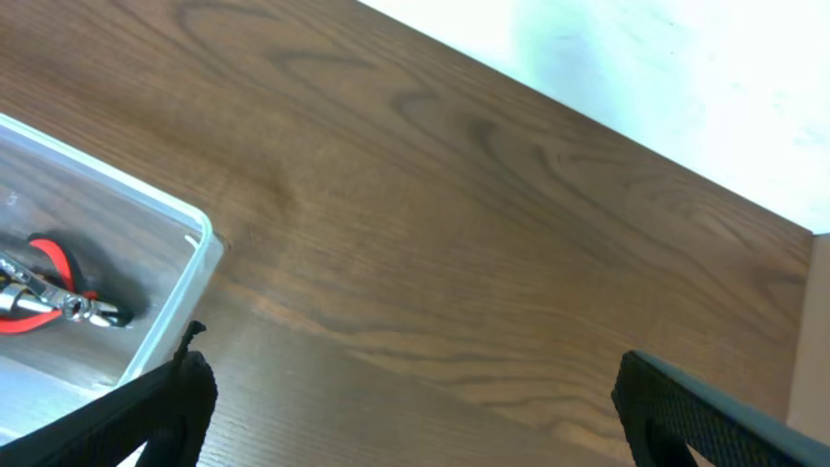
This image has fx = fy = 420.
**What's the approach-axis offset to the container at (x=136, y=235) from the fingertips? Roughly is fine. Spell it out.**
Twenty-seven centimetres.

**Along the line the hand is pointing, how far ahead of the fingertips does the pliers lie? Roughly is fine. Spell it out.**
Twenty-one centimetres.

**On which side, left or right, of the fingers is the pliers?**
Left.

**If I wanted my jaws lined up with the container, how far would I slide sideways? Roughly is fine. Spell it out.**
Twenty-five centimetres left.

